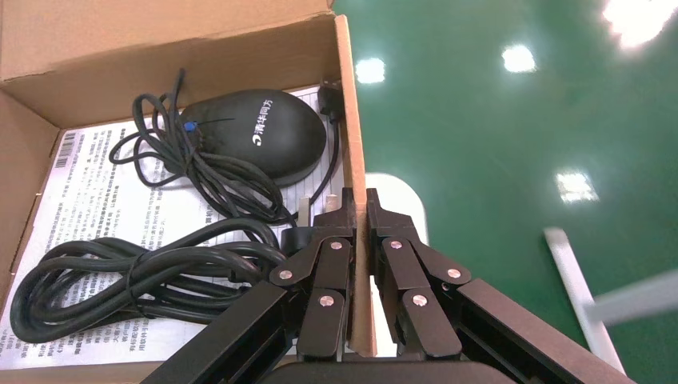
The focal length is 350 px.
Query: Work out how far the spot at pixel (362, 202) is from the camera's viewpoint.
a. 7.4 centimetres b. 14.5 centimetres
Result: b
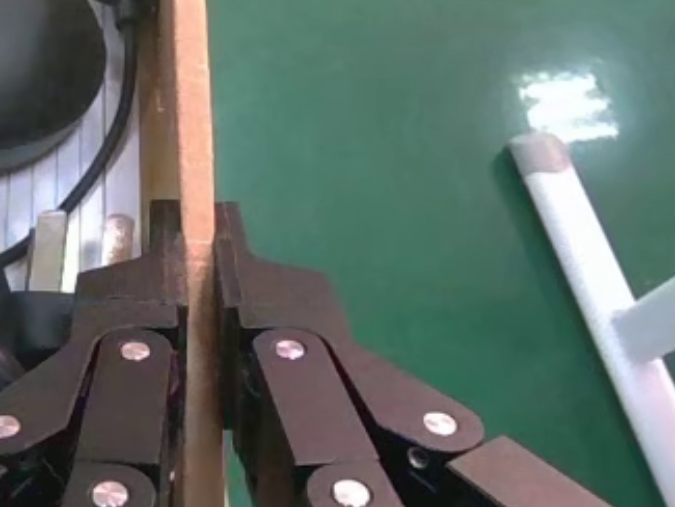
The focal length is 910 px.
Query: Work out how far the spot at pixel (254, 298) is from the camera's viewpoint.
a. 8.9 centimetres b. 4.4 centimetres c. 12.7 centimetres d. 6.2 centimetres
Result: c
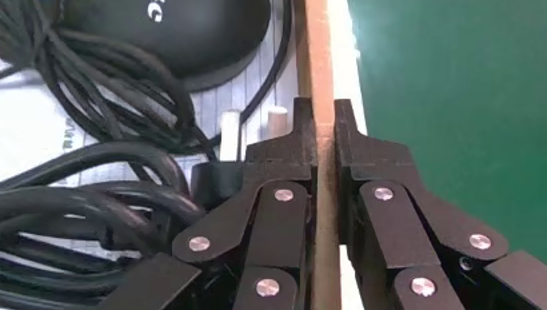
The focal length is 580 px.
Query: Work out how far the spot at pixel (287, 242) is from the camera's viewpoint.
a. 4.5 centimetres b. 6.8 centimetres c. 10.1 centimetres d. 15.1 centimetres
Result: c
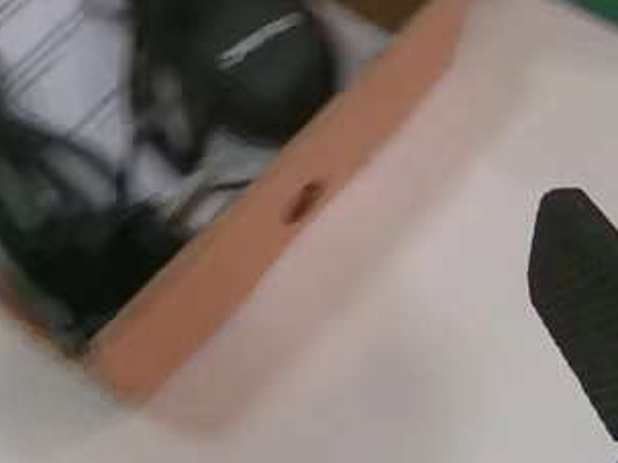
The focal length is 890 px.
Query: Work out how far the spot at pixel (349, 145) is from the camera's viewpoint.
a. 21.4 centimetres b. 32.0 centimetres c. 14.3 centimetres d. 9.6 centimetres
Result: b
